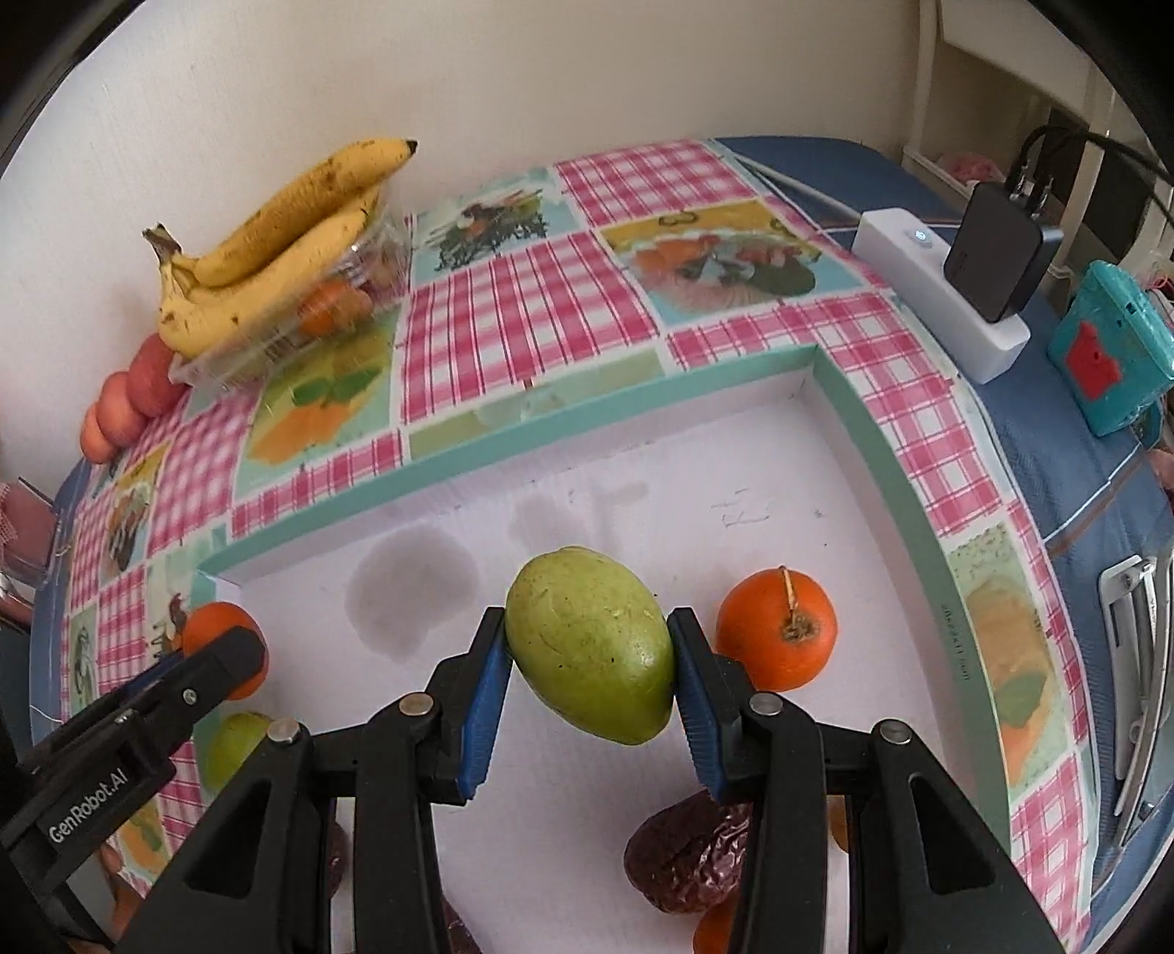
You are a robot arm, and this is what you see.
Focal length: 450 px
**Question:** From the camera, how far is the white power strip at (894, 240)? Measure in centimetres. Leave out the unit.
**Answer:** 17.1

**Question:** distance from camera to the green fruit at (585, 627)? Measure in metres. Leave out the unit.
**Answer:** 0.095

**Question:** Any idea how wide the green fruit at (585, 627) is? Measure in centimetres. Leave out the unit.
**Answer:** 3.5

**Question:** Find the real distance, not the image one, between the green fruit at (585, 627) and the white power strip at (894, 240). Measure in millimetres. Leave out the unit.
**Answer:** 252

